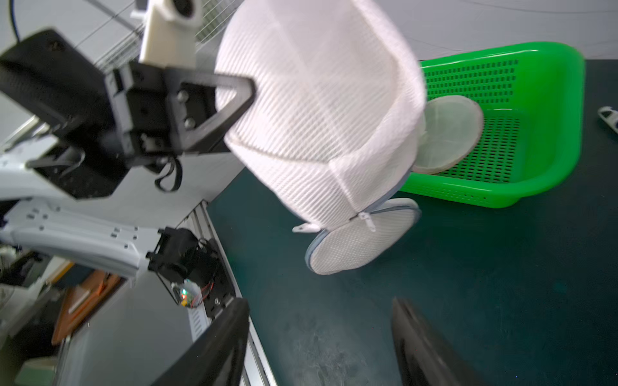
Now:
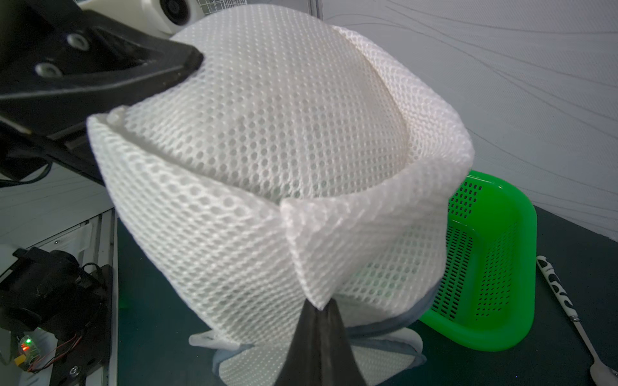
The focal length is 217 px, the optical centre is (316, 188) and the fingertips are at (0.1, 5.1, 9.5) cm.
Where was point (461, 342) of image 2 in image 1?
[515, 194]
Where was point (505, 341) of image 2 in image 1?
[556, 177]
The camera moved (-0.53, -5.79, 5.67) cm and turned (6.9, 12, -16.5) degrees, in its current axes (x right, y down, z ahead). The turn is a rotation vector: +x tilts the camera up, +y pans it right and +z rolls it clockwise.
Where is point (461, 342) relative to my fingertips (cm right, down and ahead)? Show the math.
In image 1: (515, 194)
Lens distortion: small, but non-square pixels can throw off triangulation
Depth by eye: about 22.9 cm
Right of the camera: about 15.2 cm
Down from the camera: about 15.3 cm
Offset = (right, down, depth) - fingertips = (15.2, 15.3, 22.9) - (0.1, 5.1, 9.5) = (15.1, 10.2, 13.4) cm
Between the fingers? no
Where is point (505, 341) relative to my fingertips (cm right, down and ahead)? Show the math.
In image 1: (556, 177)
Lens distortion: small, but non-square pixels can throw off triangulation
Depth by eye: about 21.9 cm
Right of the camera: about 19.0 cm
Down from the camera: about 14.6 cm
Offset = (right, down, depth) - fingertips = (19.0, 14.6, 21.9) - (0.1, 5.1, 9.5) = (18.9, 9.5, 12.4) cm
Between the fingers? no
